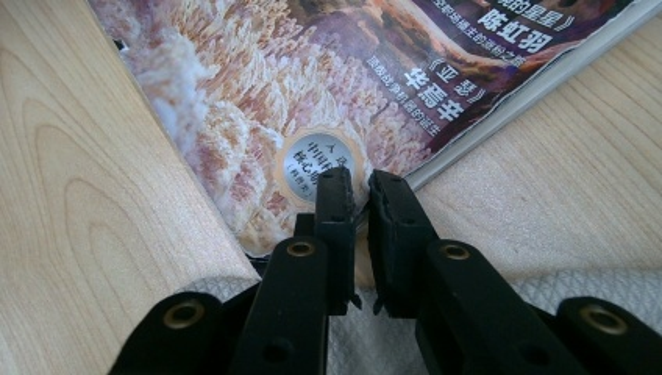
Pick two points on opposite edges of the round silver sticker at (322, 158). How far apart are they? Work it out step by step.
Physical size ≈ 2.4 cm
Edges: (288, 183), (343, 144)
Apparent size = √((343 − 288)² + (183 − 144)²) = 67 px
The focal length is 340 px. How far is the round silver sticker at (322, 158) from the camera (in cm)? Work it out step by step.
Distance = focal length × physical size / apparent size = 340 × 2.4 / 67 = 12.2 cm
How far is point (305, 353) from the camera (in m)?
0.05
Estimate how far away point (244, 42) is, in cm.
12.8
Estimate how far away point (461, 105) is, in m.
0.12
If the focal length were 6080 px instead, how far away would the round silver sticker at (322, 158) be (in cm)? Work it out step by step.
Distance = focal length × physical size / apparent size = 6080 × 2.4 / 67 = 217.8 cm
